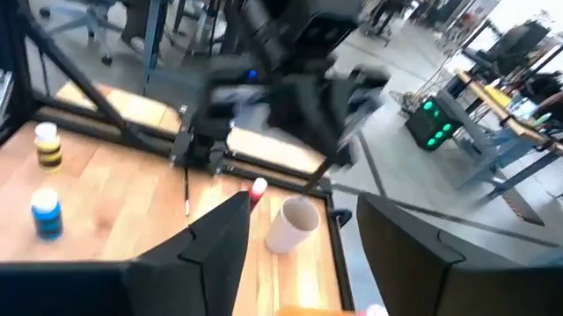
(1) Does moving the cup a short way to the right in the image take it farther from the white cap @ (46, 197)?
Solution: yes
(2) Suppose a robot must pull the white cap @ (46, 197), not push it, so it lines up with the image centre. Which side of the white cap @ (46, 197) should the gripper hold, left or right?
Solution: right
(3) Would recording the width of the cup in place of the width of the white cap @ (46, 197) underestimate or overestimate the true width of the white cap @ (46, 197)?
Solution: overestimate
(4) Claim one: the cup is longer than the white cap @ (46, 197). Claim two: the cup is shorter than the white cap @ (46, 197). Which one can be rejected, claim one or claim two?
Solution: claim two
